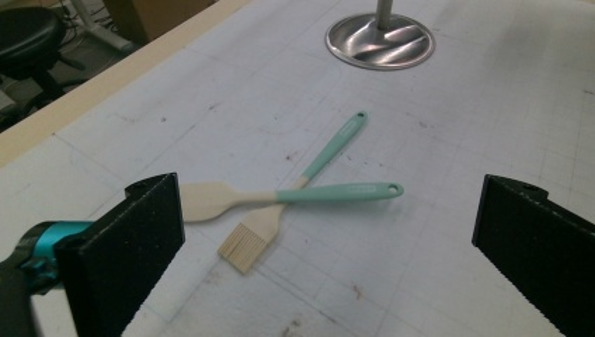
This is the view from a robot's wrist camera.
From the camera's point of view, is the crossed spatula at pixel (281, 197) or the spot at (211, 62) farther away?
spot at (211, 62)
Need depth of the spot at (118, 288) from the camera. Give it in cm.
6.5
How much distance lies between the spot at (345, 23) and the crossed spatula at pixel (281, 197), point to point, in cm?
30.8
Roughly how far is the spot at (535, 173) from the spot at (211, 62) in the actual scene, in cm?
38.7
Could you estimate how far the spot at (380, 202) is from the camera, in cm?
26.6
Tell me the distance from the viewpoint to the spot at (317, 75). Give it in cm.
38.0
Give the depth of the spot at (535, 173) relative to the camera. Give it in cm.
27.7
